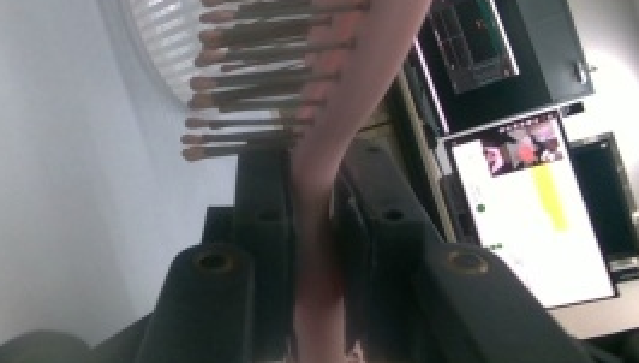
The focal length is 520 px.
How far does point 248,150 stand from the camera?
3.63 inches

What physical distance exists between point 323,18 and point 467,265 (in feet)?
0.13

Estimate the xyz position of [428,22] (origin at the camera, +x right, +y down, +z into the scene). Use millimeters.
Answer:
(369, -543, 1795)

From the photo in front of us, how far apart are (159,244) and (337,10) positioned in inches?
6.92

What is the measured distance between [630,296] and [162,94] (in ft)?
14.70

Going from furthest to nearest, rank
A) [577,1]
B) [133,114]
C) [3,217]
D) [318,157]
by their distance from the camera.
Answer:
[577,1]
[133,114]
[3,217]
[318,157]

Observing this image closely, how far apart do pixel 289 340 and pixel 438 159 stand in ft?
5.78

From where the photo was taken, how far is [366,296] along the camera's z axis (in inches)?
3.17

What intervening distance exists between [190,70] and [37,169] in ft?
0.35

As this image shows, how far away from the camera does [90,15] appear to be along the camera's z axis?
21.6 cm

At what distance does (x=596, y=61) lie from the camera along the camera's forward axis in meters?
3.89

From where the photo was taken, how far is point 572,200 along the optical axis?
1.72 m

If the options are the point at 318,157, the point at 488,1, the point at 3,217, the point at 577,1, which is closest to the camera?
the point at 318,157

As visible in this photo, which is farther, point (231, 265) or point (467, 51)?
point (467, 51)

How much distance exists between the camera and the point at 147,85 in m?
0.25

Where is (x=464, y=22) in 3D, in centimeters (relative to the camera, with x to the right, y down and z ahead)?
(48.0, -53.0, 176.5)

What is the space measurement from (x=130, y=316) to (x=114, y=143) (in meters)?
0.07

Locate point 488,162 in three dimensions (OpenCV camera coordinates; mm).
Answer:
(546, -66, 1767)

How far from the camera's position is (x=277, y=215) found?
7.9cm

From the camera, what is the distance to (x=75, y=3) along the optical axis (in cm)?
20.8

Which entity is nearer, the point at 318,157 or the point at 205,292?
the point at 205,292

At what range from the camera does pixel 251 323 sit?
0.200ft

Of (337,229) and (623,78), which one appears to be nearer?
(337,229)
